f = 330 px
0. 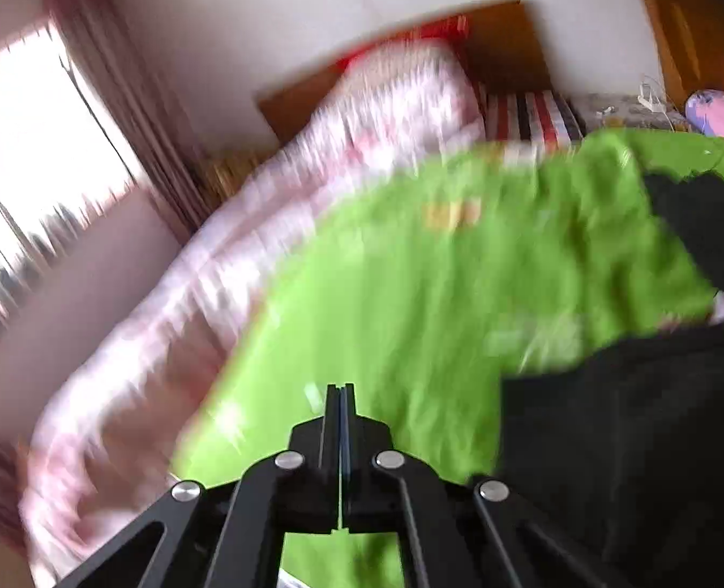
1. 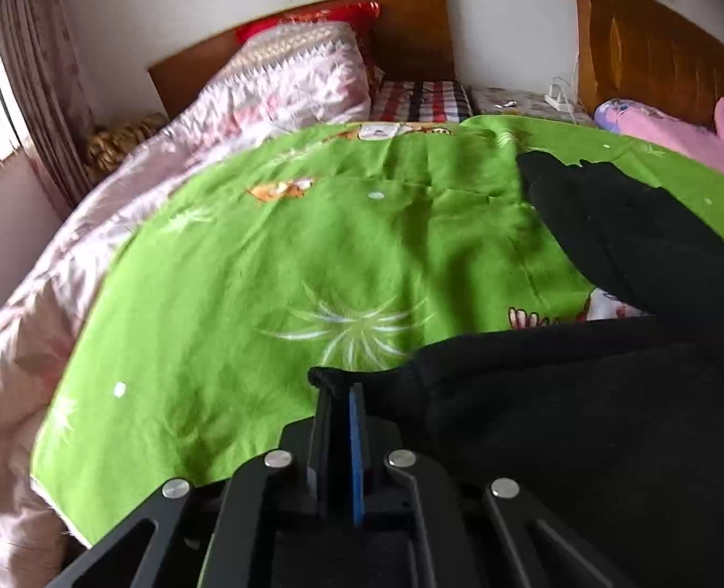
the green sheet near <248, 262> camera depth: 17.8 centimetres
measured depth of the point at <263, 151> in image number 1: 30.2 centimetres
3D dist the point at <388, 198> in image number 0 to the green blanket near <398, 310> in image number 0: 17.4 centimetres
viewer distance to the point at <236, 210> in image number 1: 21.9 centimetres
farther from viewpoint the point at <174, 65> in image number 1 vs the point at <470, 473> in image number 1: the point at <174, 65> in image number 1
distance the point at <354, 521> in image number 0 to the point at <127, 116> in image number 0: 191.7 centimetres
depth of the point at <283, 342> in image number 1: 14.5 centimetres
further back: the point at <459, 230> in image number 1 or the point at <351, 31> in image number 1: the point at <351, 31> in image number 1
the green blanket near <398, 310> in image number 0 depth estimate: 21.9 centimetres
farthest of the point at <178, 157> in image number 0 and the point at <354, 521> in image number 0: the point at <178, 157> in image number 0
